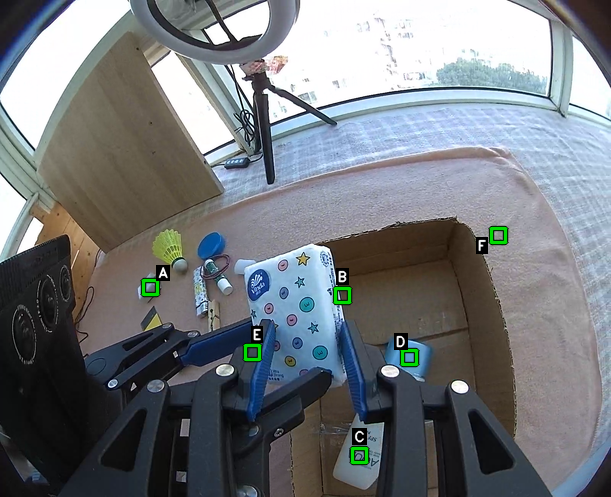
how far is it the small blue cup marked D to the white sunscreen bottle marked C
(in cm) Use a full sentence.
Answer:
Measured in 3D, the distance from the small blue cup marked D to the white sunscreen bottle marked C is 9.4 centimetres.
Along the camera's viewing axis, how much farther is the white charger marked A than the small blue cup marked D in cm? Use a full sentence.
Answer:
The additional distance from the camera to the white charger marked A, beyond the small blue cup marked D, is 18.4 centimetres.
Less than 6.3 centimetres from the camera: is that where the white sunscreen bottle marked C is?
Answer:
no
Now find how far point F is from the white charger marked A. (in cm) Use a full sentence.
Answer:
The white charger marked A and point F are 54.0 centimetres apart.
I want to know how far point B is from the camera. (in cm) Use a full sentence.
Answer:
The depth of point B is 25.0 centimetres.
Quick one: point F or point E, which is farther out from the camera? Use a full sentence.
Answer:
Of the two, point E and point F, the farther is point F.
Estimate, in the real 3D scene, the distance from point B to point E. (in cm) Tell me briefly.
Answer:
Straight-line distance, point B to point E: 17.0 centimetres.
